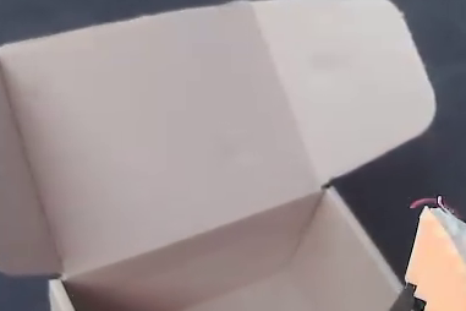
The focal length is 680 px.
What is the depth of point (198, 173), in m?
0.370
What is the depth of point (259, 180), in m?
0.379
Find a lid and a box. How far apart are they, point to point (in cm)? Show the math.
Lid: pixel (104, 143), depth ≈ 35.7 cm
Box: pixel (148, 161), depth ≈ 36.3 cm
Offset across the image ≈ 2.5 cm
Depth offset = 36.3 - 35.7 = 0.6 cm
Total distance = sqrt(offset across the image^2 + depth offset^2) = sqrt(2.5^2 + 0.6^2) = 2.6 cm
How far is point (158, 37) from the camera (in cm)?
38.5
